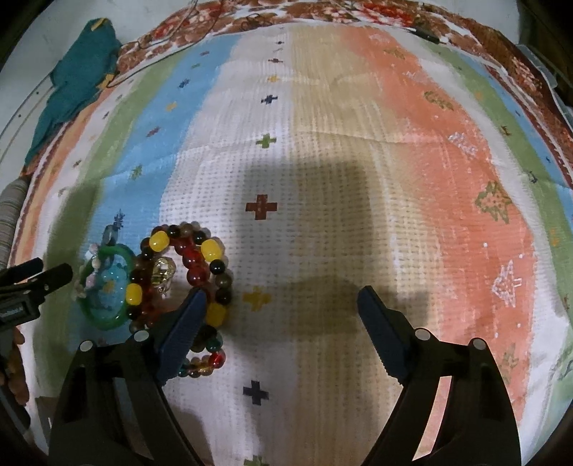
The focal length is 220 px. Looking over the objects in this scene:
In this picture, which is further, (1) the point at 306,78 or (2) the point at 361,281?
(1) the point at 306,78

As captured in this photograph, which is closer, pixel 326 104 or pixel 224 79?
pixel 326 104

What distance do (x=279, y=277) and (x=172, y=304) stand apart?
0.246 ft

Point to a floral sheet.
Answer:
[358, 11]

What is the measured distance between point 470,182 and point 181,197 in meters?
0.239

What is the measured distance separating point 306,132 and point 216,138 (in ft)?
0.259

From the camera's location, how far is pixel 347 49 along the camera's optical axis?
0.782 ft

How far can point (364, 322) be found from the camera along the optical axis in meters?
0.098

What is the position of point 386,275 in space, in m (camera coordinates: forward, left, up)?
(0.118, -0.059, -0.024)

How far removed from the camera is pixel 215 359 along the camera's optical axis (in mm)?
111

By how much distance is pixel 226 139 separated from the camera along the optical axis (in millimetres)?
174

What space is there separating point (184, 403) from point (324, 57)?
1.297 ft

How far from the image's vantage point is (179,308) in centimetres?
8.3

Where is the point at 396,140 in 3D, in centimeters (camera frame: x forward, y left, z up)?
(15.3, -9.1, 7.7)

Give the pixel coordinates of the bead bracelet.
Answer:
(190, 261)

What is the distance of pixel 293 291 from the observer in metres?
0.122

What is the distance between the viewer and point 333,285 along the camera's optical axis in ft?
0.397

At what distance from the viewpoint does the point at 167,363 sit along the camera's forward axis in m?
0.060

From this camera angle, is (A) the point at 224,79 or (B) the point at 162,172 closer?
(B) the point at 162,172
